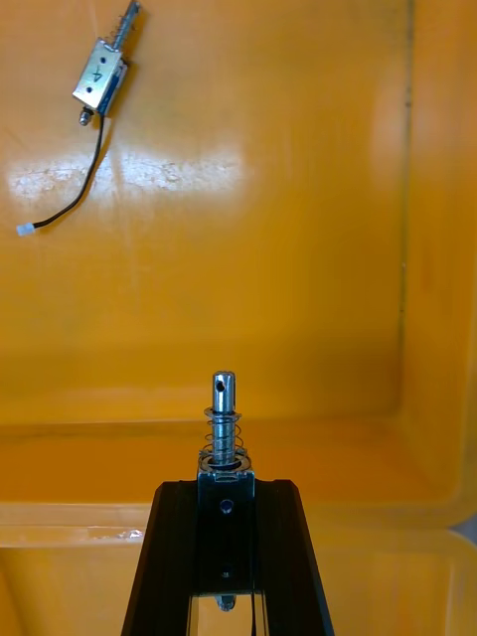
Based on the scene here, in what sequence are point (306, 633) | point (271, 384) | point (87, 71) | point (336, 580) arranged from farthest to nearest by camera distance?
point (336, 580), point (271, 384), point (87, 71), point (306, 633)

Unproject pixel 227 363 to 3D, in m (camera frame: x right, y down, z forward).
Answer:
(-0.001, 0.034, 0.239)

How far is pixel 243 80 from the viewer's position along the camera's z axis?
19.5 centimetres

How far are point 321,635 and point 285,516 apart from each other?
0.090ft

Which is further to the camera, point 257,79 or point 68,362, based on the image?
point 68,362

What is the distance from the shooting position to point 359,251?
21.3 centimetres

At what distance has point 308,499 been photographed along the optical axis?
186mm

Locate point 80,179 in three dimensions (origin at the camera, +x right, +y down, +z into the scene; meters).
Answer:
(-0.082, -0.072, 0.216)

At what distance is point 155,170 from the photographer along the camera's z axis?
21.1 centimetres

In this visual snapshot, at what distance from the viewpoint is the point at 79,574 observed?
0.993ft

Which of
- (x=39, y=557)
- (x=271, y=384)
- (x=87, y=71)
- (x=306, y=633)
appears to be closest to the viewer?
(x=306, y=633)

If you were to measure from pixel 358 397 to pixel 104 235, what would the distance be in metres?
0.179

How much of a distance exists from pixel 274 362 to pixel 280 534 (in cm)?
15.2

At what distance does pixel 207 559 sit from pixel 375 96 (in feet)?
0.680

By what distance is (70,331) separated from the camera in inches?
9.58

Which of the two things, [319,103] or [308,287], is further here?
[308,287]

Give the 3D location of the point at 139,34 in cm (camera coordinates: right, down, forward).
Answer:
(-4.5, -13.7, 19.3)

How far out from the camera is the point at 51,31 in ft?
0.644

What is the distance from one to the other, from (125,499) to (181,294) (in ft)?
0.371

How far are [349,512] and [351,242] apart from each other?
135mm

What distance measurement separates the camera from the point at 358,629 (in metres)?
0.288

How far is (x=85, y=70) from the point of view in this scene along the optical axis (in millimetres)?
186

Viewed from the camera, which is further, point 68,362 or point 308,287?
point 68,362
